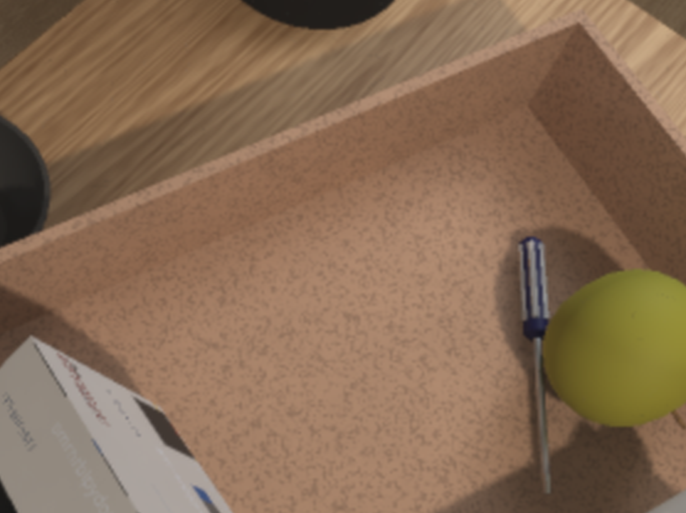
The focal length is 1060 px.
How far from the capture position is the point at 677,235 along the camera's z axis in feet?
1.957

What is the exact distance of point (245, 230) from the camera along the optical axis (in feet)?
1.904

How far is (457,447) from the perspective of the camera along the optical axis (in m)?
0.546

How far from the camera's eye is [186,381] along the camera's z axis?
0.531 m

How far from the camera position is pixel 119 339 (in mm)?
534
